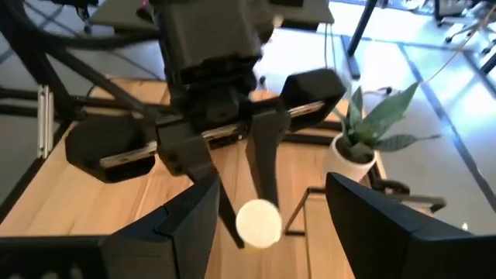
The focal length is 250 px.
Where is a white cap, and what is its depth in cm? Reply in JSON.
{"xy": [259, 221], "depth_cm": 14.1}
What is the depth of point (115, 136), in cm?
15.0
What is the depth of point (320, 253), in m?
0.327
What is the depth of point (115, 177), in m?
0.168
